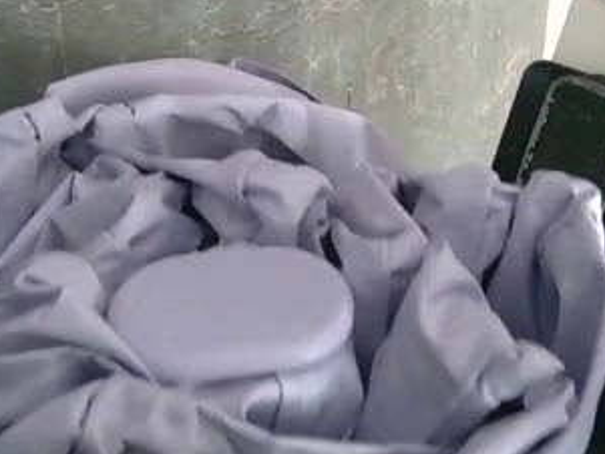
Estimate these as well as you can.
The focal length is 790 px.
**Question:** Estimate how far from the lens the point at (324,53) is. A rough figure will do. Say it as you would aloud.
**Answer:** twenty-nine centimetres

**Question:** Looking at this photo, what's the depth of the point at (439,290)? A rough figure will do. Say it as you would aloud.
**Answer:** nine centimetres

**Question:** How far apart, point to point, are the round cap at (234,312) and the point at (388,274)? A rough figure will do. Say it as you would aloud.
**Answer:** two centimetres

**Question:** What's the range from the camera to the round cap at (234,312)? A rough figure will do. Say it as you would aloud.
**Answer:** nine centimetres

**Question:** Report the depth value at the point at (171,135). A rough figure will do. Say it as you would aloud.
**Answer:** twelve centimetres

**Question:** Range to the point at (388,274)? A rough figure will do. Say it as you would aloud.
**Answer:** ten centimetres

